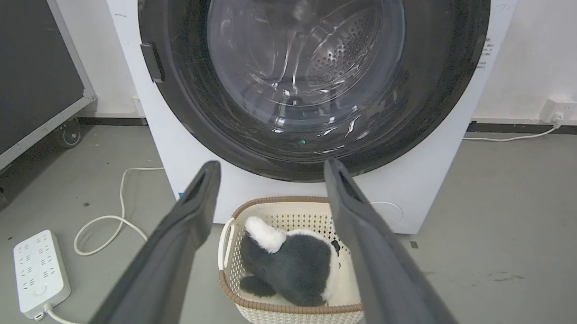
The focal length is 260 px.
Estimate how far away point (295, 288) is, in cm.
47.9
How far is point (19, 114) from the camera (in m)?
0.805
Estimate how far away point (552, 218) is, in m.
0.679
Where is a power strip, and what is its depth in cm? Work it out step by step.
Position in the image: (42, 284)
Opposite edges: (16, 282), (64, 269)
Size in the image = √((64 - 16)² + (282 - 269)²) = 50 px
Actual size ≈ 11.2 cm
Distance = focal length × actual size / size in the image = 260 × 11.2 / 50 = 58.2 cm
